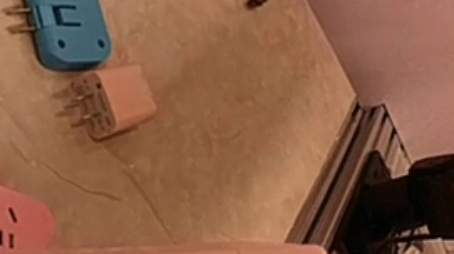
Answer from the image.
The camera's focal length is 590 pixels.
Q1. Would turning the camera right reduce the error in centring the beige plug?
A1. No

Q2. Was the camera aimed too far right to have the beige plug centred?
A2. Yes

